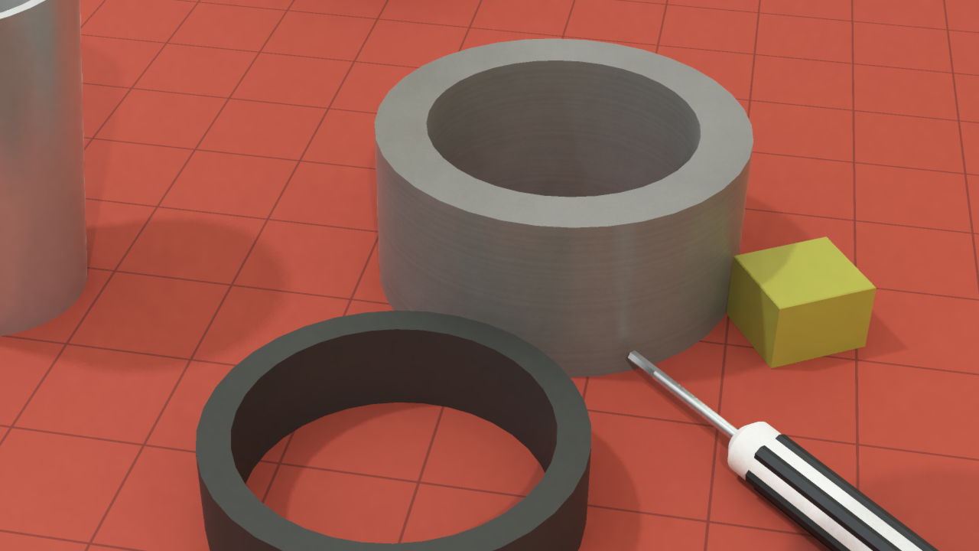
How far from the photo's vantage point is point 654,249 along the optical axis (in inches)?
15.93

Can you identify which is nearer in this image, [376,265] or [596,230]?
[596,230]

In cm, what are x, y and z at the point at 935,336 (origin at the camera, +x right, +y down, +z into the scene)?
(12.4, 1.7, 44.0)

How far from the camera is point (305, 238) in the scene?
1.560 feet

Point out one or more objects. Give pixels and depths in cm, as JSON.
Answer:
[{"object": "block", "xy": [800, 301], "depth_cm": 41.7}]

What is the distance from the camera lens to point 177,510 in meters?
0.38

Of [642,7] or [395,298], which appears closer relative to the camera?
[395,298]

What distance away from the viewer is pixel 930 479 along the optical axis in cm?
39.2

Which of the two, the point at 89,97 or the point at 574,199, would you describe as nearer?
the point at 574,199

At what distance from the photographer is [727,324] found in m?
0.44

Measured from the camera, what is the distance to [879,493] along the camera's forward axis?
0.39 m

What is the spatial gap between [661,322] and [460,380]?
5.8cm

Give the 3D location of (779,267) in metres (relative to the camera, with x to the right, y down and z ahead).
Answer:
(0.079, -0.002, 0.430)

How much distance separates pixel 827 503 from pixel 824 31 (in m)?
0.28

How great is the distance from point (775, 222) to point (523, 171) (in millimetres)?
79

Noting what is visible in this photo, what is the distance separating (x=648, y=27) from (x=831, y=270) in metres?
0.19

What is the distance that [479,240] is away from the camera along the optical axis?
1.325 feet

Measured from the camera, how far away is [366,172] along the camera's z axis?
19.97 inches
